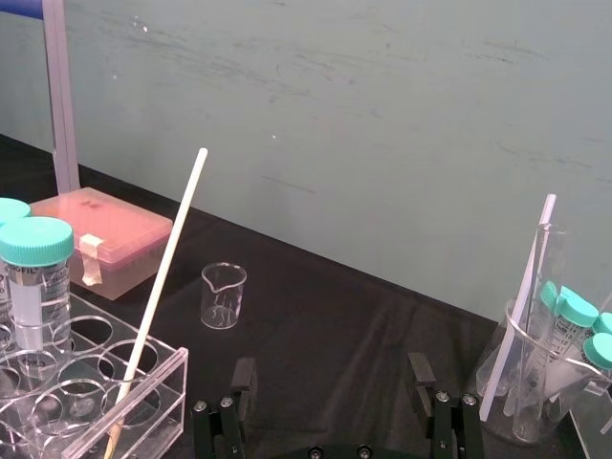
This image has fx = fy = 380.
Depth of the thermometer at (168, 259) from the viewer? Answer in inches.
Answer: 8.8 inches
Say the depth of pixel (105, 79). Answer in inches.
Answer: 33.3 inches
Relative to the camera, is pixel (429, 252) farther off than pixel (392, 297)?
Answer: yes
Camera-to-pixel (265, 176) range? Answer in inches.
Answer: 31.4 inches
Quick one: pixel (378, 379) nearer the lens than pixel (437, 281)?
Answer: yes
How far is pixel (256, 267) from me, looking through this camera? Answer in inches.
Answer: 17.5 inches
